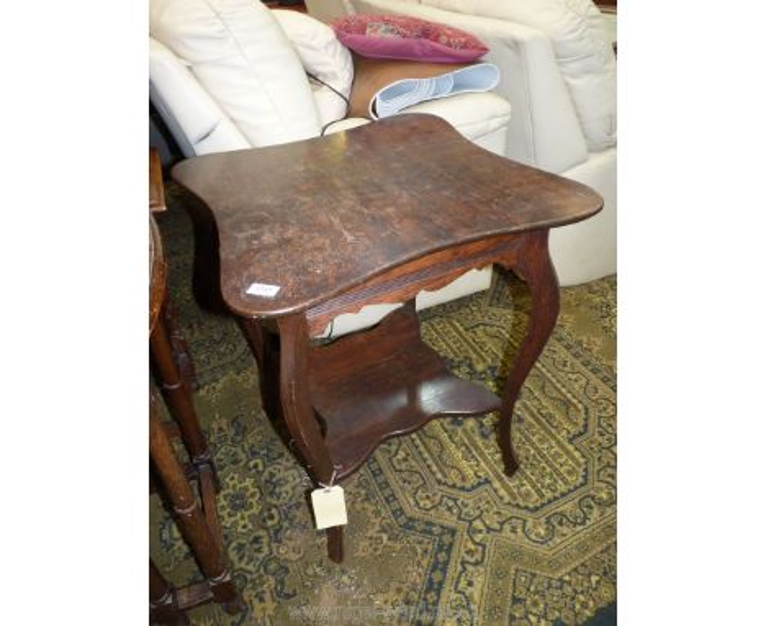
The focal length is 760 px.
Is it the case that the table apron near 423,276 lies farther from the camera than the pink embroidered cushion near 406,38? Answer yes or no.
No.

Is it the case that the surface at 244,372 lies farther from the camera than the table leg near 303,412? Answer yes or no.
Yes.

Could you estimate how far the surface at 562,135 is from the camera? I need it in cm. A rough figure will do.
220 centimeters.

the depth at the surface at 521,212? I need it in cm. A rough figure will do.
142 centimeters.

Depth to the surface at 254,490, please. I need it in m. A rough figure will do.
1.90 meters.

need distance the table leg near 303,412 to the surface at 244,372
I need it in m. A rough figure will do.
0.88 meters.

